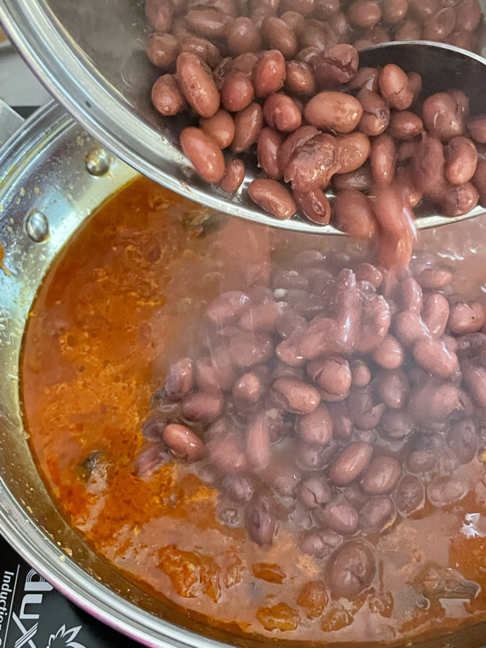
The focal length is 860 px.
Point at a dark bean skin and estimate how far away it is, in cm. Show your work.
Position in the image: (261, 517)
Opposite edges: (261, 545), (262, 490)
Size in pixels = sqrt((262 - 261)**2 + (545 - 490)**2) = 55 px
Physical size ~ 1.6 cm
Distance = focal length * physical size / size in pixels = 860 * 1.6 / 55 = 25.0 cm
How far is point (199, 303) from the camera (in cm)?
28.8
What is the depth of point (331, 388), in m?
0.252
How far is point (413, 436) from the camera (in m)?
0.258
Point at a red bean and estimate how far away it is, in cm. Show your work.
Position in the image: (197, 84)
Opposite edges: (182, 52), (212, 115)
Size in pixels = sqrt((212 - 182)**2 + (115 - 52)**2) = 70 px
Physical size ~ 1.9 cm
Distance = focal length * physical size / size in pixels = 860 * 1.9 / 70 = 23.3 cm
